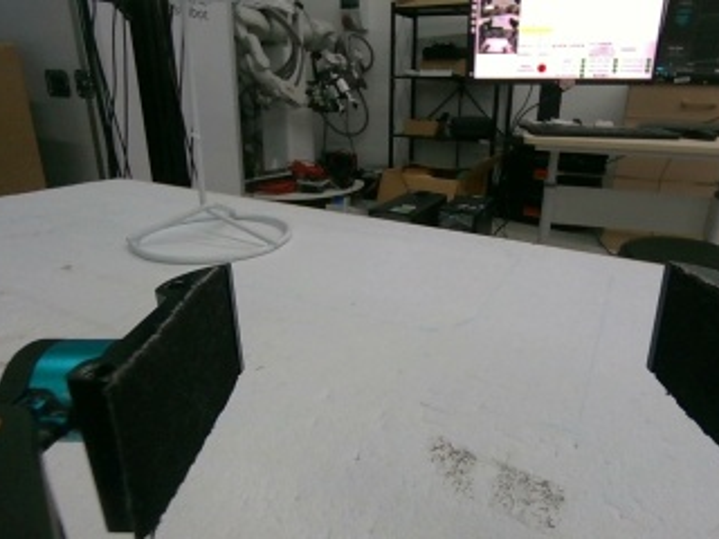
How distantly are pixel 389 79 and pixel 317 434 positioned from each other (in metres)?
3.24

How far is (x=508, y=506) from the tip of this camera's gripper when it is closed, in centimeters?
10.0

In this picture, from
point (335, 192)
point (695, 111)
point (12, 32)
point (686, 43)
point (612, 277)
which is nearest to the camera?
point (612, 277)

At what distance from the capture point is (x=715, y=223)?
1.60m

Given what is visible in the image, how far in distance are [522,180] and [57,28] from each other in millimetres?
2258

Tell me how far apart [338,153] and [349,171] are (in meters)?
0.18

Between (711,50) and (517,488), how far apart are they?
1.84 meters

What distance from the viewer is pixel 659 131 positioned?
1.41 metres

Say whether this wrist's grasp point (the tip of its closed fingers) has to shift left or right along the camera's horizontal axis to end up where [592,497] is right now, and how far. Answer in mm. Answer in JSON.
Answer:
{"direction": "right", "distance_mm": 67}

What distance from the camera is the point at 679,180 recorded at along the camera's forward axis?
2.19 meters

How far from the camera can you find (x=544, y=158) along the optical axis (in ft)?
8.76

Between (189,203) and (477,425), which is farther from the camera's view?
(189,203)

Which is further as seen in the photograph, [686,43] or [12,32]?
[12,32]

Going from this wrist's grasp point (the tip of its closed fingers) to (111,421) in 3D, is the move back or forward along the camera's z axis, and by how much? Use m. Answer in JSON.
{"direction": "back", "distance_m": 0.050}

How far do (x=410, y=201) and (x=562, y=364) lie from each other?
65.10 inches

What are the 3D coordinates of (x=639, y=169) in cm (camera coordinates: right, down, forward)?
(136.6, -49.0, 228.6)

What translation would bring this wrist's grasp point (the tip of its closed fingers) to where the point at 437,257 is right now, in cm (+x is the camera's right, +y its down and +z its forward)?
(4.9, -1.7, 29.4)

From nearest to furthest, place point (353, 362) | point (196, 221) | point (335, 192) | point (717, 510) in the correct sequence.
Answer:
point (717, 510) < point (353, 362) < point (196, 221) < point (335, 192)

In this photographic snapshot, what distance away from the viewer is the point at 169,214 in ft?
1.75

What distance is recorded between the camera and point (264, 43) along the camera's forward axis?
113.45 inches

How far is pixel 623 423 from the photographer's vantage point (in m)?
0.20

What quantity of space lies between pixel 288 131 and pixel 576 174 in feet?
5.61

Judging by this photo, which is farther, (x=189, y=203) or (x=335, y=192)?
(x=335, y=192)

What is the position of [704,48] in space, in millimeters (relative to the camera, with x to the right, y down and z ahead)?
(1101, -708, 1474)

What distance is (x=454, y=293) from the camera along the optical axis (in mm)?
337

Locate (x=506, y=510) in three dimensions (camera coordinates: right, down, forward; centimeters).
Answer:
(5.1, 8.3, 16.4)

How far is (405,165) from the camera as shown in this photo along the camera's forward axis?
10.729ft
